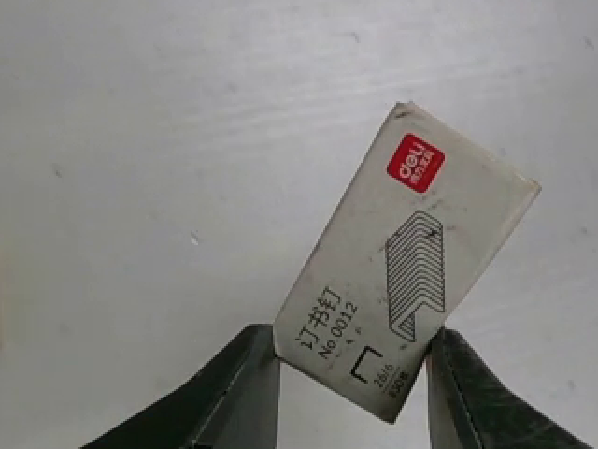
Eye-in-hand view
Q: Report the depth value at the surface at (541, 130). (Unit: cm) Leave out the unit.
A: 23.6
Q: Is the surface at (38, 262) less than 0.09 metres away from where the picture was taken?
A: no
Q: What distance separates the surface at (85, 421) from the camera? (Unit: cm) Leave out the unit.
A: 21.0
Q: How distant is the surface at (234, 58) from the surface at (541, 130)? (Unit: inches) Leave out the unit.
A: 4.0
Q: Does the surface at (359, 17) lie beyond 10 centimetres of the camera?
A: yes
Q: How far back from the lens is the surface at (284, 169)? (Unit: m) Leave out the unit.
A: 0.223
